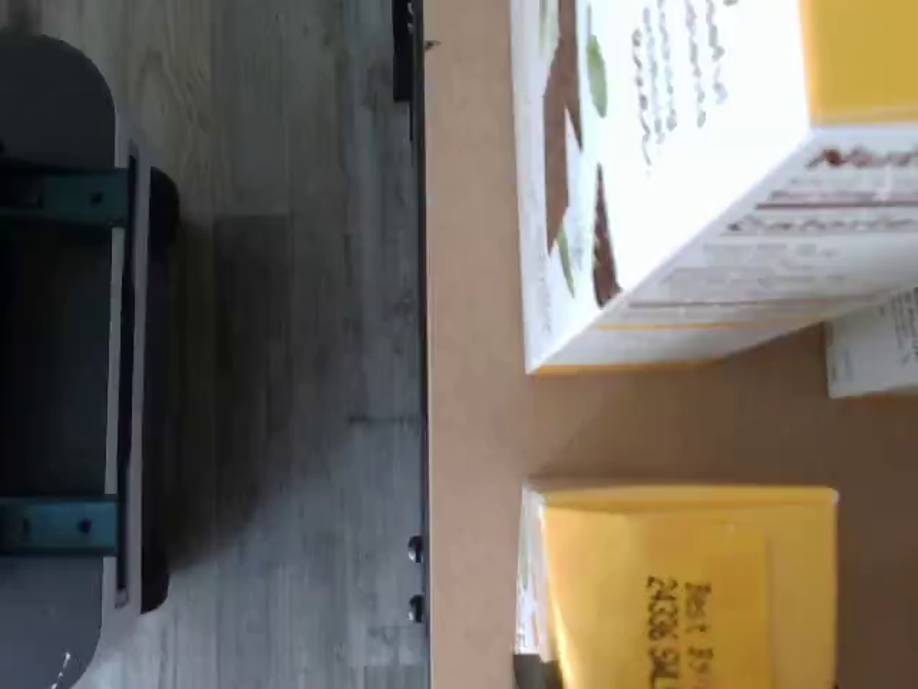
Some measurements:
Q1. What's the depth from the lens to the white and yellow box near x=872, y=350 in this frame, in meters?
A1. Depth: 0.242 m.

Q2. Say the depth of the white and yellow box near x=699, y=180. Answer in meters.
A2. Close to 0.096 m.

